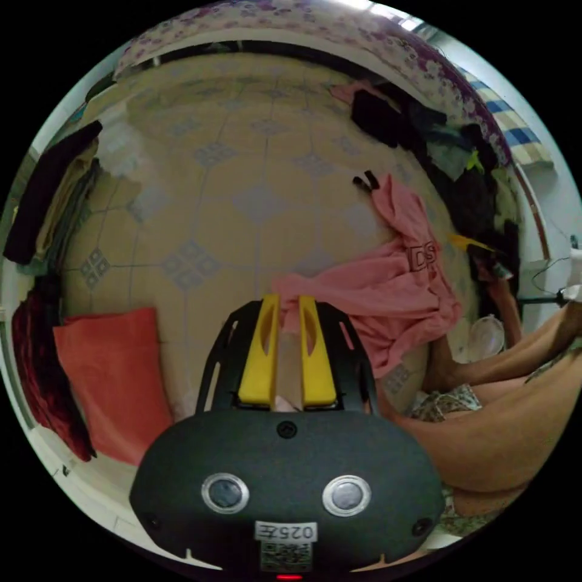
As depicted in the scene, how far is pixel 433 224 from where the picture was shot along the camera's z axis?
42.4cm

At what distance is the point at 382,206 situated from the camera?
1.051ft

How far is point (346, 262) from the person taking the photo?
0.29 metres

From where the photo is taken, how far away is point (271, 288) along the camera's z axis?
0.26 metres

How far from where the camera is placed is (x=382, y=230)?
1.080 feet

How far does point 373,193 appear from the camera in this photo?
0.32 meters
